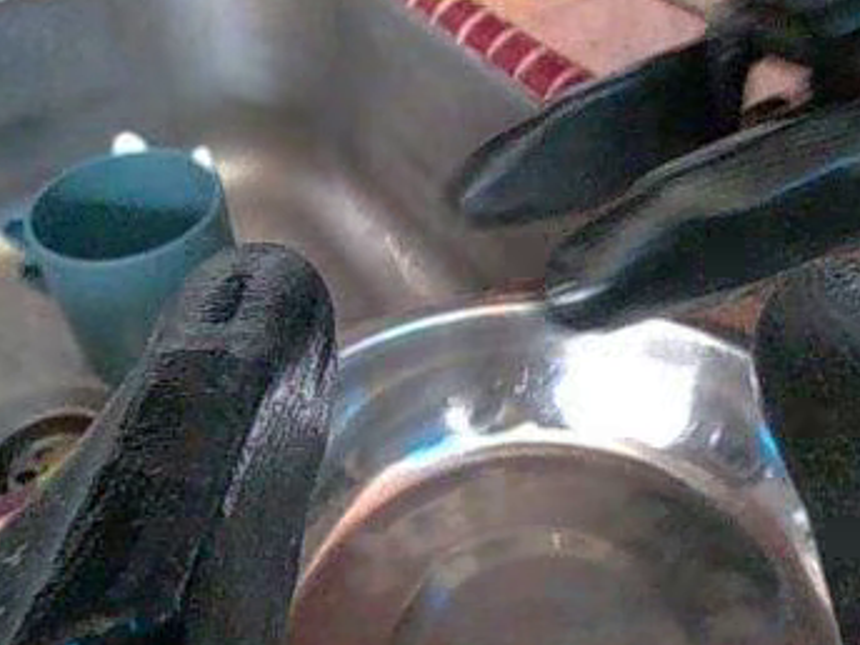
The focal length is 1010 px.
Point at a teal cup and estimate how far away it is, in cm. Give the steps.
Position in the image: (118, 231)
Opposite edges: (59, 306), (206, 159)
Span in the image = √((206 − 59)² + (306 − 159)²) = 208 px
Actual span ≈ 8.5 cm
Depth = focal length × actual span / span in the image = 1010 × 8.5 / 208 = 41.3 cm
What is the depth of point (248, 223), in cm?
53.8
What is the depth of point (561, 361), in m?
0.23
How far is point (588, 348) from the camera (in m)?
0.22
